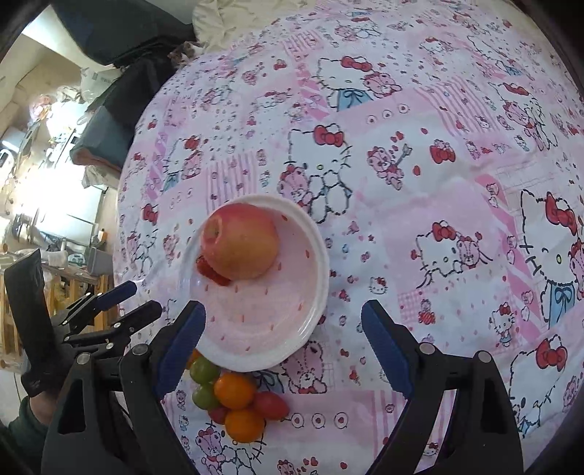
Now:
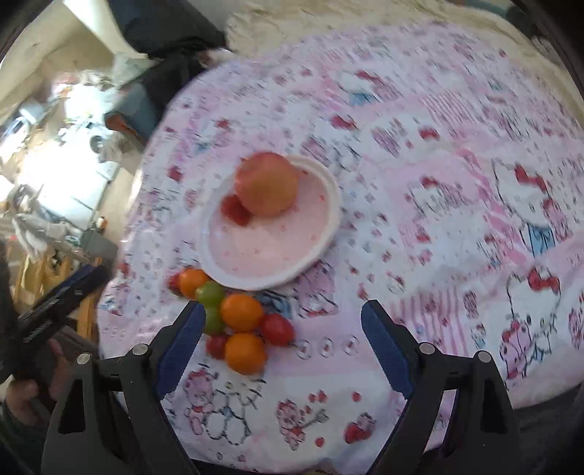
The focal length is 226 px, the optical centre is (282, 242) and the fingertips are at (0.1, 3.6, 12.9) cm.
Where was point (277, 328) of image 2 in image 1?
[270, 403]
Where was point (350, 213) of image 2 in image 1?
[341, 277]
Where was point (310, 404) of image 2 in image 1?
[305, 466]
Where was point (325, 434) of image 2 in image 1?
out of view
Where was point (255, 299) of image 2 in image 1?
[245, 377]
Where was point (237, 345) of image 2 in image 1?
[233, 420]
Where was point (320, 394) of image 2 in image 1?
[313, 460]
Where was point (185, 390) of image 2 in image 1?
[198, 445]
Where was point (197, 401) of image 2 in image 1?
[210, 452]
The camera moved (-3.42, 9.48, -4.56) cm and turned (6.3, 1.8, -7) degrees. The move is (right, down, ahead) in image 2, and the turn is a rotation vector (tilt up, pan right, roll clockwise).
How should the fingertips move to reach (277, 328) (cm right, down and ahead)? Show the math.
Match in image 1: (270, 403)
Lens distortion: too large to triangulate
Depth ≈ 20.3 cm
Right of the camera ≈ -0.5 cm
Down from the camera ≈ 8.1 cm
Offset = (right, down, depth) − fingertips = (-0.5, 8.1, 20.3) − (0.1, 3.6, 12.9) = (-0.6, 4.5, 7.4) cm
Between the fingers? no
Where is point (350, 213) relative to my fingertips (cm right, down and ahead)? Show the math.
Match in image 1: (341, 277)
Lens distortion: small
With the camera's turn undone = (341, 277) rotated by (-6.3, -1.8, 7) degrees = (329, 309)
Parallax in y = 309 − 213 = 96 px
Pixels from centre = 309 − 242 = 67 px
Depth = (focal length × move down − pixels from centre × move ahead) ÷ parallax = (226 × 9.48 − 67 × (-4.56)) ÷ 96 = (2142.48 − (-305.52)) ÷ 96 = 2448 ÷ 96 = 25.5 cm
Right of the camera ≈ 7.9 cm
Down from the camera ≈ -3.4 cm
Offset = (right, down, depth) − fingertips = (7.9, -3.4, 25.5) − (0.1, 3.6, 12.9) = (7.8, -7.0, 12.6) cm
Between the fingers? no
